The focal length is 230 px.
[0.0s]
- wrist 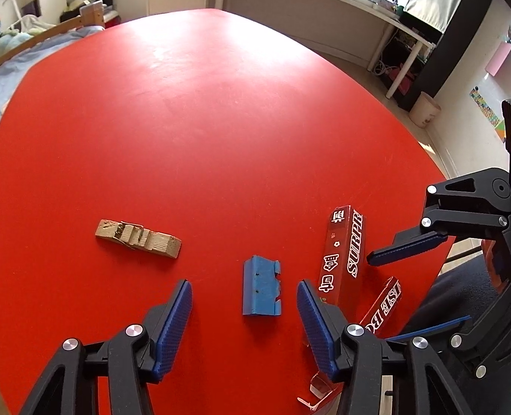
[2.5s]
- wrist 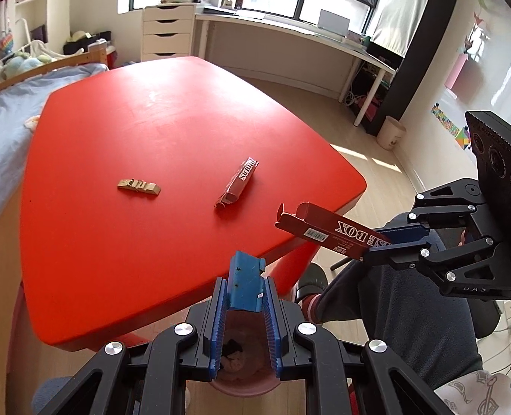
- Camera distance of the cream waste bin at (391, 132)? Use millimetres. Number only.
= 1474
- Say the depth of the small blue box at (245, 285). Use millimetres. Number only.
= 116
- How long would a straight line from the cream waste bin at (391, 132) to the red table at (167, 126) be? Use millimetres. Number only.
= 1687
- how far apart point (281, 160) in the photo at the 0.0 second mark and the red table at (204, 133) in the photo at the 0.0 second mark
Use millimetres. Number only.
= 67
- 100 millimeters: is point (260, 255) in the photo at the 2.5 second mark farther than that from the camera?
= yes
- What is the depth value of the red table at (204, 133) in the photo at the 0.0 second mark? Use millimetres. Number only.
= 181
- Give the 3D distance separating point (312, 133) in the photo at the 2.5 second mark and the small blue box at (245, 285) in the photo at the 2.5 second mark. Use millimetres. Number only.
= 380
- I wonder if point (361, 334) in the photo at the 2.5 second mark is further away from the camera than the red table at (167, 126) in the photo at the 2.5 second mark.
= yes
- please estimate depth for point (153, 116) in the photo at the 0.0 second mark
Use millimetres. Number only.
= 185
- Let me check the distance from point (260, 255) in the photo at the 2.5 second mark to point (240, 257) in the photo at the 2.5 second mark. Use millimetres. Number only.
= 115
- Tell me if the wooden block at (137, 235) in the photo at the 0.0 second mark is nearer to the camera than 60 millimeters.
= no
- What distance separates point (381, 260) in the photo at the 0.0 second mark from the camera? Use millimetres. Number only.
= 133
